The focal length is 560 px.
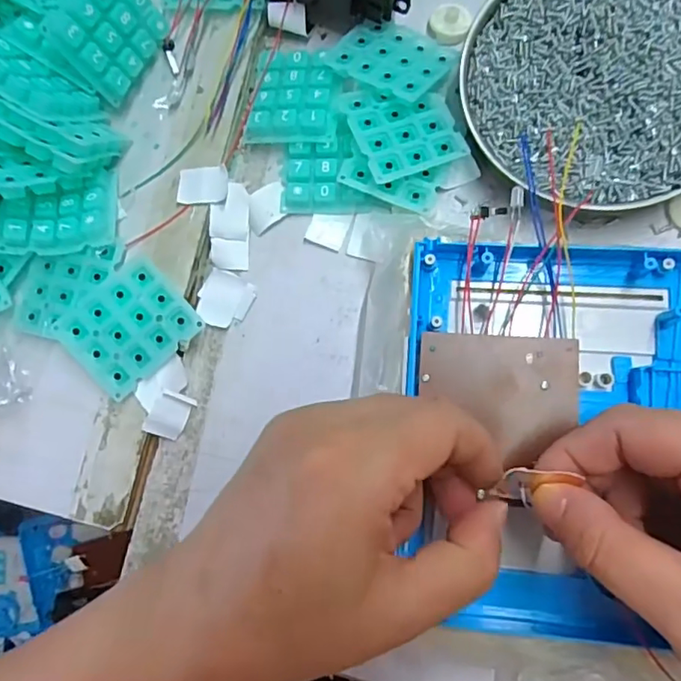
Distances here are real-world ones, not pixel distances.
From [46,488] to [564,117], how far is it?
321 mm

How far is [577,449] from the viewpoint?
0.19 m

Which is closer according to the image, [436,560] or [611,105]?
[436,560]

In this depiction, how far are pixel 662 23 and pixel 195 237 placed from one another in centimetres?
25.5

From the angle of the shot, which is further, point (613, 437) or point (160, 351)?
point (160, 351)

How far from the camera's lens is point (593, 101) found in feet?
0.90

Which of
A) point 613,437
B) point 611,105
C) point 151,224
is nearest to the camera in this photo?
point 613,437

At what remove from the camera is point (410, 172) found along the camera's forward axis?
277 mm

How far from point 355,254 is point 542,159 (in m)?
0.11

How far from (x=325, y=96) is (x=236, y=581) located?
0.24m

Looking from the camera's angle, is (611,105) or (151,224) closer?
(611,105)

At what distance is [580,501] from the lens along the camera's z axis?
0.606 ft

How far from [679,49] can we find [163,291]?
27.6 cm

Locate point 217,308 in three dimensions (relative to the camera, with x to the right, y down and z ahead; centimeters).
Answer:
(-6.6, -1.7, 30.1)

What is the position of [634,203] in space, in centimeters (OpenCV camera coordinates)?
(13.9, -6.5, 26.4)

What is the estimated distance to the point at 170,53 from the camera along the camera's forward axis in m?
0.31

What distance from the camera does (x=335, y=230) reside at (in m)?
0.30

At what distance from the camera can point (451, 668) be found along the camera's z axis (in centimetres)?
25.6

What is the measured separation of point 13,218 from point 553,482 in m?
0.28

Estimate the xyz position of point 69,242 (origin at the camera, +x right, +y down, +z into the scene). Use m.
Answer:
(-0.139, -0.050, 0.287)

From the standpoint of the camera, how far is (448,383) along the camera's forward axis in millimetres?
247

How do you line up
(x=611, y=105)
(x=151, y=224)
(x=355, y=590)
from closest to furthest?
(x=355, y=590)
(x=611, y=105)
(x=151, y=224)

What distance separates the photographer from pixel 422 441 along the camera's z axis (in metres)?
0.17
